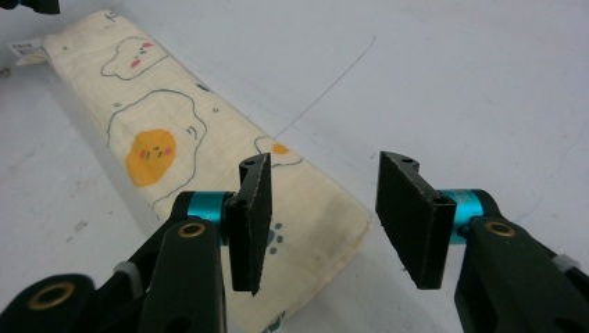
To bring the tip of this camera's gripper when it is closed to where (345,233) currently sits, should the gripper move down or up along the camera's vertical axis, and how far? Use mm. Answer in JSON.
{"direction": "down", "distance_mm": 21}

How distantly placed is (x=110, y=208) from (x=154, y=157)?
0.055 metres

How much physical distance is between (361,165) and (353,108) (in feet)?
0.136

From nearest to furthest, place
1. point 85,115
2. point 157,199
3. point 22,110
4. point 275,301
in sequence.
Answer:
1. point 275,301
2. point 157,199
3. point 85,115
4. point 22,110

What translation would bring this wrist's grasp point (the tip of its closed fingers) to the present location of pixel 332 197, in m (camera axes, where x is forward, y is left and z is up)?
(0.025, -0.009, -0.008)

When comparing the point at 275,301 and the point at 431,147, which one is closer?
the point at 275,301

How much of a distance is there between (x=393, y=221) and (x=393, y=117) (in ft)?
0.346

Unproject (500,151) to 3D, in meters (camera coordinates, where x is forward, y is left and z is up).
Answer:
(0.156, -0.108, 0.007)

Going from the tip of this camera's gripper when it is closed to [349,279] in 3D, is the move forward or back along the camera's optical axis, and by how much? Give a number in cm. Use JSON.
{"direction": "forward", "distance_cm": 2.9}

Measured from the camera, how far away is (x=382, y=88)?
0.634 ft

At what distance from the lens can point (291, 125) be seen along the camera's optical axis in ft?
0.636

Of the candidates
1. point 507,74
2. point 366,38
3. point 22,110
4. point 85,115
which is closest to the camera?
point 507,74

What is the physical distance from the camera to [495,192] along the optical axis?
147 mm

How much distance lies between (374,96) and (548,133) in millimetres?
93

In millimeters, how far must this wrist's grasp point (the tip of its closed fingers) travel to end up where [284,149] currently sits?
50

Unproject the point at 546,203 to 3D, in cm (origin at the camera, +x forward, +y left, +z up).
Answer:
(13.9, -11.8, -1.7)

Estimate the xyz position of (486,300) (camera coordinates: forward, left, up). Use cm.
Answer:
(6.2, -4.0, -2.8)

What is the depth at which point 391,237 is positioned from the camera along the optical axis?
0.093m

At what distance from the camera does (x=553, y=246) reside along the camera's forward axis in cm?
13.0

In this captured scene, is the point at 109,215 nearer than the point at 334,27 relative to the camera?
Yes

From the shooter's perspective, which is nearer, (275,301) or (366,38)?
(275,301)

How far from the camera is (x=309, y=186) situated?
5.59 inches

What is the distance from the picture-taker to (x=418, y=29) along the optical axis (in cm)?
21.2

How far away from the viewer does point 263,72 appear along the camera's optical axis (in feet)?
0.735

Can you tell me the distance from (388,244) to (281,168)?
64 millimetres

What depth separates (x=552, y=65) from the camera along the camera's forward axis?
0.573 ft

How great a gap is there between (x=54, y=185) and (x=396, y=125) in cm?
23.5
